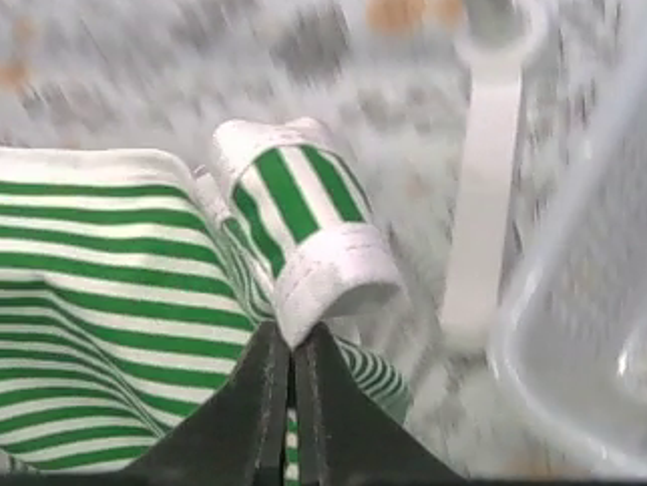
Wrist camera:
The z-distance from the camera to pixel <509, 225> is 42.9 cm.
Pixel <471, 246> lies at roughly 42.6 cm from the camera.
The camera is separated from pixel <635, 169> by 35.1 cm.
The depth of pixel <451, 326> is 41.1 cm.
